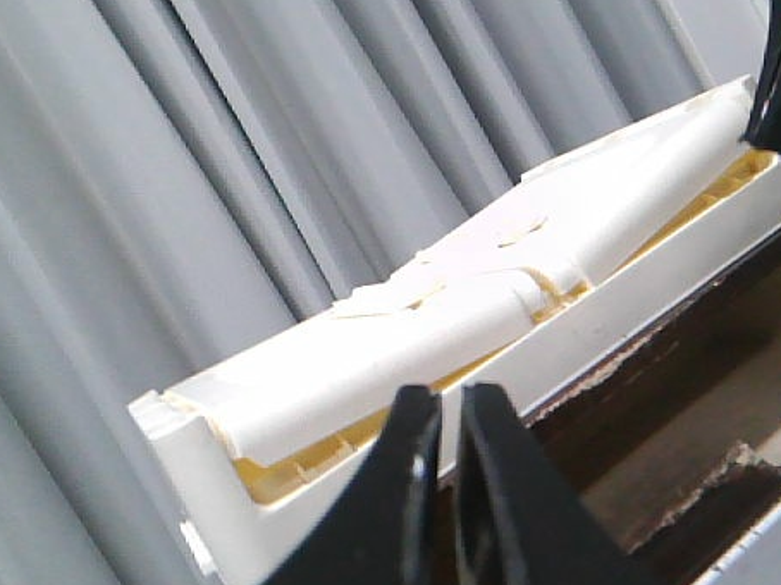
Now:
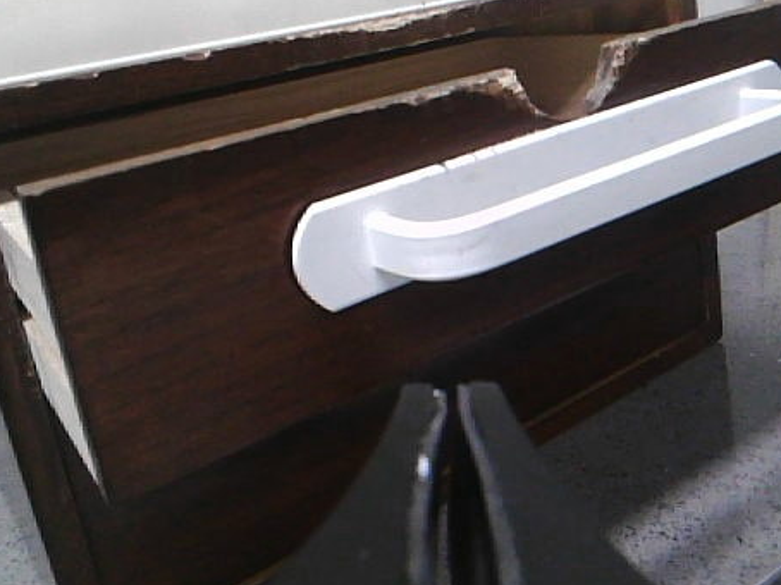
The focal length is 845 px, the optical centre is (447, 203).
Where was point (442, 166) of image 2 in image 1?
[716, 568]
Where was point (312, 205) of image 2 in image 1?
out of view
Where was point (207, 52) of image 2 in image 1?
hidden
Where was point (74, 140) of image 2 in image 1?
out of view
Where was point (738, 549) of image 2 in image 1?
out of view
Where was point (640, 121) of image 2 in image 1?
out of view
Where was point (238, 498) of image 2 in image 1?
out of view
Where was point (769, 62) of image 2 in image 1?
out of view
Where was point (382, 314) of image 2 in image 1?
out of view
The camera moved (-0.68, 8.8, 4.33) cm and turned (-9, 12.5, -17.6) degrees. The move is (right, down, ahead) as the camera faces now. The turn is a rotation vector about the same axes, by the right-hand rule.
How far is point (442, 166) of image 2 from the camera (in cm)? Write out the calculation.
Same point in image 1: (716, 568)
Lens distortion: small
Corrected for the turn = (716, 568) rotated by (9, -12.5, 17.6) degrees = (425, 443)
Shift in y = 443 - 166 = 277 px
Pixels from centre = 443 - 203 = 240 px
Depth = (focal length * move down - pixels from centre * move ahead) / shift = (845 * 8.8 - 240 * 4.33) / 277 = (7436 - 1039.2) / 277 = 6396.8 / 277 = 23.1 cm
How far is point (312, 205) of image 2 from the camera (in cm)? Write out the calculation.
Same point in image 1: out of view, so can't triangulate
Depth: about 21.6 cm
